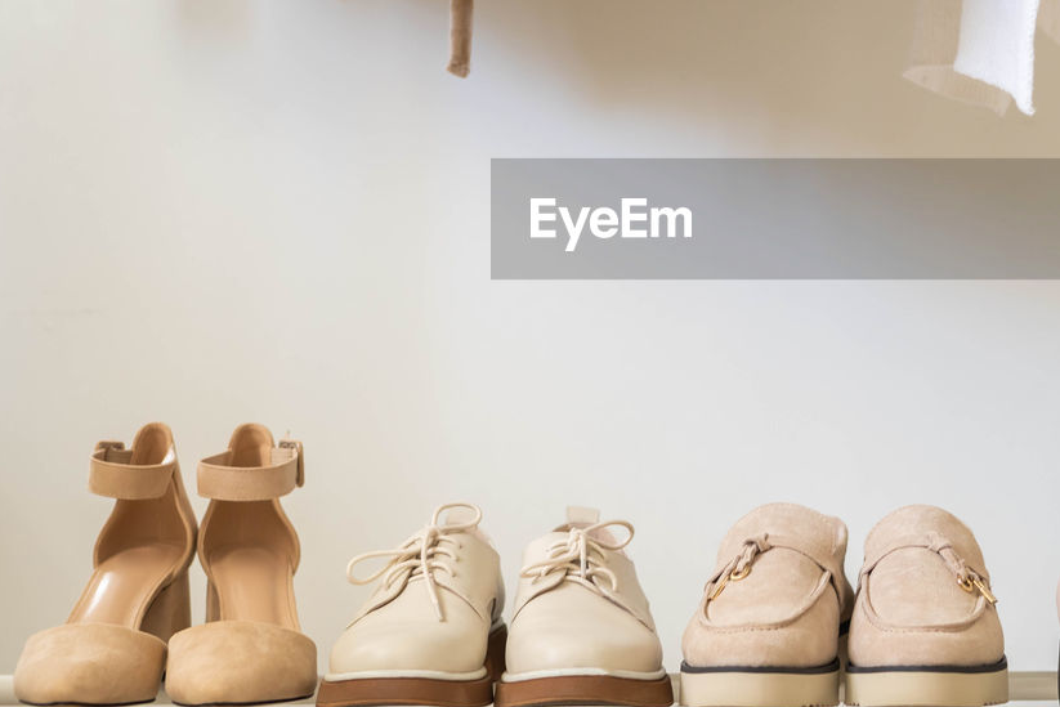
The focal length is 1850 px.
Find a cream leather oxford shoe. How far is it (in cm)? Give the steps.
Location: (424, 622)
Endpoints: (372, 705), (479, 510)
Span in pixels = sqrt((479 - 372)^2 + (705 - 510)^2) = 222 px
Real span: about 12.9 cm
Distance = focal length * real span / span in pixels = 1850 * 12.9 / 222 = 107.5 cm
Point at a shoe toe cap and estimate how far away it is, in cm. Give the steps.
Location: (238, 663)
Endpoints: (166, 667), (316, 662)
Span in pixels = sqrt((316 - 166)^2 + (667 - 662)^2) = 150 px
Real span: about 8.6 cm
Distance = focal length * real span / span in pixels = 1850 * 8.6 / 150 = 106.1 cm
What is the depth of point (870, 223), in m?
1.504
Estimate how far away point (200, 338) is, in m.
1.491
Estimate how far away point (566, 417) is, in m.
1.499
